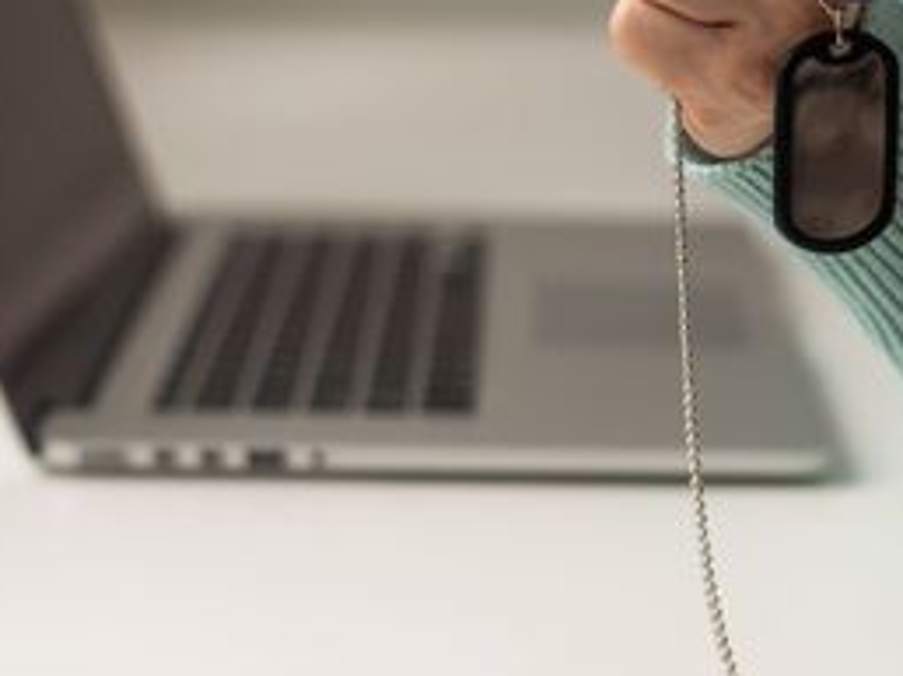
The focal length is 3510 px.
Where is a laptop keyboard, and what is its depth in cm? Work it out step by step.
Pixel: (334, 327)
Endpoints: (176, 355), (477, 306)
Size in pixels = √((477 − 176)² + (355 − 306)²) = 305 px
Actual size ≈ 10.1 cm
Depth = focal length × actual size / size in pixels = 3510 × 10.1 / 305 = 116.2 cm
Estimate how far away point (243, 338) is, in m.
1.149
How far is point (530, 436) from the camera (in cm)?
105.7
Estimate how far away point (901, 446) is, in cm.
109.0
